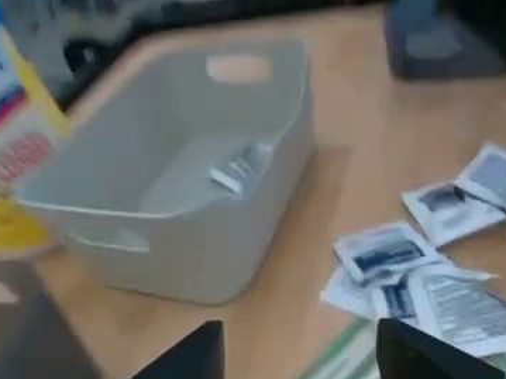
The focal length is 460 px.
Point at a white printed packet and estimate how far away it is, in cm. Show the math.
Location: (386, 250)
Edge pixels: (343, 263), (423, 239)
Apparent size = sqrt((423 - 343)^2 + (263 - 239)^2) = 84 px
Actual size: about 4.9 cm
Depth = focal length * actual size / apparent size = 460 * 4.9 / 84 = 26.8 cm
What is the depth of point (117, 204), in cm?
34.6
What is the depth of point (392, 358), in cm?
9.6
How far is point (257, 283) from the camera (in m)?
0.28
